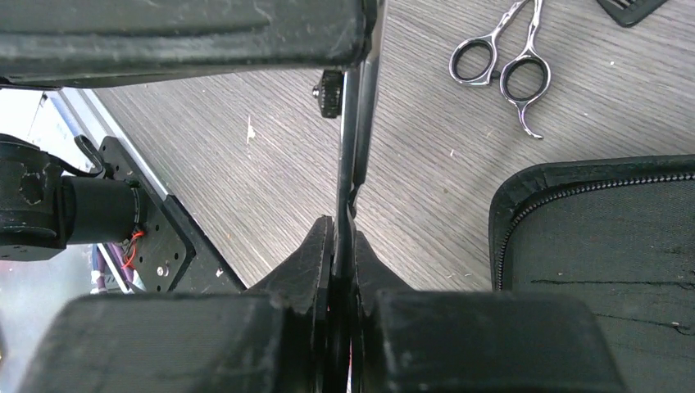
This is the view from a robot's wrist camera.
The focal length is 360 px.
Should you shift left or right to be lined up with the black pouch?
right
